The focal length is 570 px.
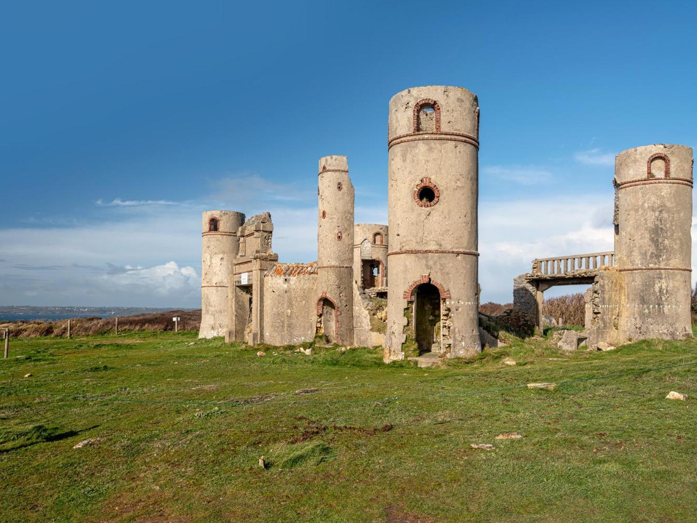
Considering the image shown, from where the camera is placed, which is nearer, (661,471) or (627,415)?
(661,471)

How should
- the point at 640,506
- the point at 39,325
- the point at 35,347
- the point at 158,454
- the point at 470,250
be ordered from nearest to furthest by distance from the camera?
the point at 640,506 < the point at 158,454 < the point at 470,250 < the point at 35,347 < the point at 39,325

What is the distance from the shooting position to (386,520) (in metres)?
5.78

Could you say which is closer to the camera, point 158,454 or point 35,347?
point 158,454

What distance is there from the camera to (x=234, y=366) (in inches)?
725

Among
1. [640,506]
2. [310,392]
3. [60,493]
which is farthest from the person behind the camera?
[310,392]

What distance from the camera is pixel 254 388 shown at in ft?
45.1

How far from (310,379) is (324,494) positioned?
8.57 meters

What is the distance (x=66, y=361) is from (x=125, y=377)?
627 cm

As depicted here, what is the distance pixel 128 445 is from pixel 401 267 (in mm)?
10749

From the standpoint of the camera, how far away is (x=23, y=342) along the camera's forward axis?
32664 millimetres

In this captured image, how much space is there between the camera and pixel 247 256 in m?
27.2

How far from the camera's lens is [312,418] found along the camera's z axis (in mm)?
9826

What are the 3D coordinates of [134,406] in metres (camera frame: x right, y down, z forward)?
(-4.37, 2.96, 11.81)

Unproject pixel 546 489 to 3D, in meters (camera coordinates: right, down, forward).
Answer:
(2.19, 2.53, 6.26)

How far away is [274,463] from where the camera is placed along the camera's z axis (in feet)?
24.9

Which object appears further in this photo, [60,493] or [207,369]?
[207,369]

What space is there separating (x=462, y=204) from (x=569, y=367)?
6099mm

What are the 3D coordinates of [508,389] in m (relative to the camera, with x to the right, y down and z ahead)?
(3.28, 2.62, 11.58)

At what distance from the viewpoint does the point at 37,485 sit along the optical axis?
24.0 feet

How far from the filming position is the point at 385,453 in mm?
7809

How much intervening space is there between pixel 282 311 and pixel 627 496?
1871 centimetres

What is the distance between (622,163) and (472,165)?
6.36 m
